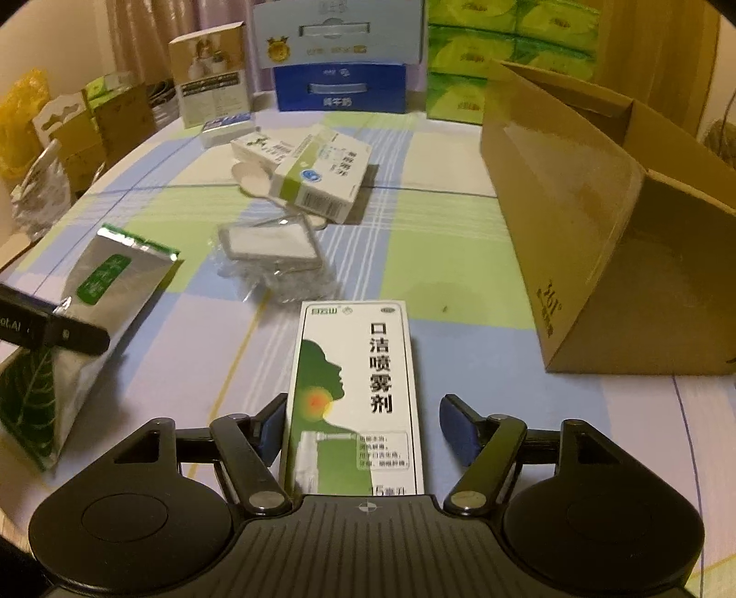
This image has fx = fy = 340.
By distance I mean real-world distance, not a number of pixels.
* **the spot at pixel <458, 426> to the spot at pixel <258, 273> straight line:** 14.8 cm
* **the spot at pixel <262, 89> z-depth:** 65.1 cm
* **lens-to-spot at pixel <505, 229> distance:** 28.6 cm
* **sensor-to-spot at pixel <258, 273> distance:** 20.4 cm
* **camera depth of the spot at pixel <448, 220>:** 29.3 cm
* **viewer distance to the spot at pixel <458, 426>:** 11.7 cm
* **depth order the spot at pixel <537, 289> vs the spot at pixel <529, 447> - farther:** the spot at pixel <537, 289>
